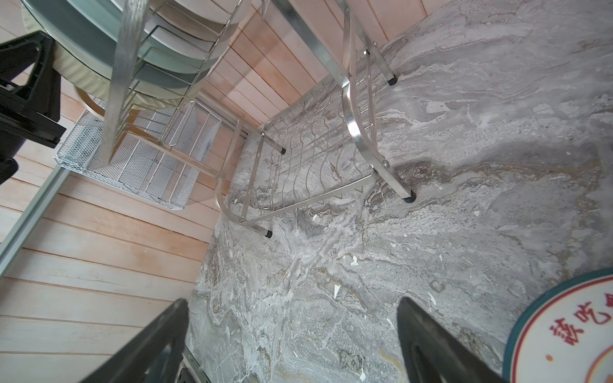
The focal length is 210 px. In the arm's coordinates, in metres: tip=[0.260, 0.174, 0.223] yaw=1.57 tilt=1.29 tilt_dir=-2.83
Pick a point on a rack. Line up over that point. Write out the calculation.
Rack: at (314, 162)
Spot straight below the gripper: (447, 343)
Error right in the image ~ -0.133 m
Error up in the image ~ 0.326 m
Image right, in the arm's axes = (cos(yaw), sin(yaw)) = (cos(1.57), sin(1.57)) = (0.001, 1.000)
Image up, in the arm's axes = (-sin(yaw), cos(yaw)) = (-1.000, 0.001)
Move = error right * image right + error up * image up = -0.133 * (0.001, 1.000) + 0.326 * (-1.000, 0.001) = (-0.326, -0.133) m
Target = tip + move = (0.260, 0.174) + (-0.326, -0.133) = (-0.066, 0.041) m
Length of the move = sqrt((-0.326)**2 + (-0.133)**2) = 0.352 m
Lined up before the move (within 0.02 m)? 0.352 >= 0.02, so no
